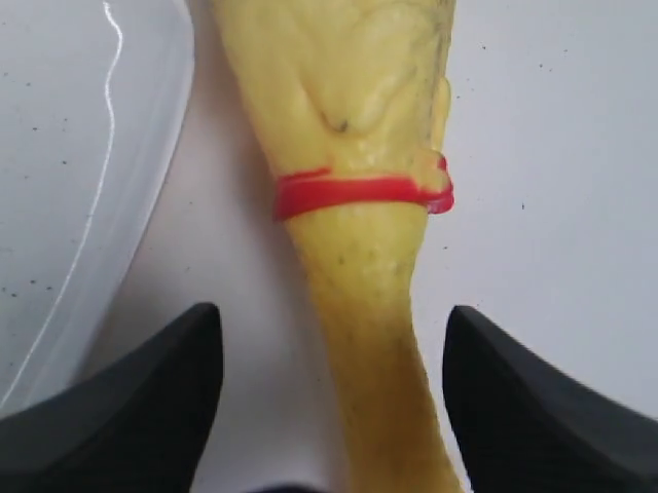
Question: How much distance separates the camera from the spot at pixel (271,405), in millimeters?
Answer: Roughly 157 mm.

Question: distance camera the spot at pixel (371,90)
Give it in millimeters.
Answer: Roughly 114 mm.

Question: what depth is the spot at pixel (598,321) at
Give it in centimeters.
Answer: Roughly 17.8 cm.

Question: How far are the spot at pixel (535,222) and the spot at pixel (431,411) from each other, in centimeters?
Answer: Roughly 8.9 cm.

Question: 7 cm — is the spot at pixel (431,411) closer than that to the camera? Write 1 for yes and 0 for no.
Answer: 0

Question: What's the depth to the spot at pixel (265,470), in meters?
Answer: Roughly 0.154 m.

